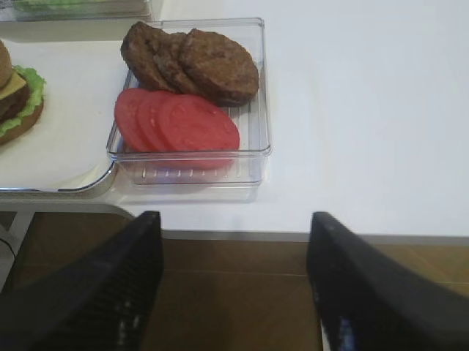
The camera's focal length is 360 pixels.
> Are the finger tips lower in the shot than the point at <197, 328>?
No
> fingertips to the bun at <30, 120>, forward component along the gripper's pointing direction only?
Approximately 9.7 inches
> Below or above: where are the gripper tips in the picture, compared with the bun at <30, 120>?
Below
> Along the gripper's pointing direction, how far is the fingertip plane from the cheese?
Approximately 9.8 inches
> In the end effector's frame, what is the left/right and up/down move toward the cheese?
Left: 8.3 inches, up: 0.5 inches
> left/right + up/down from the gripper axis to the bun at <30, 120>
Left: 8.0 inches, down: 0.9 inches
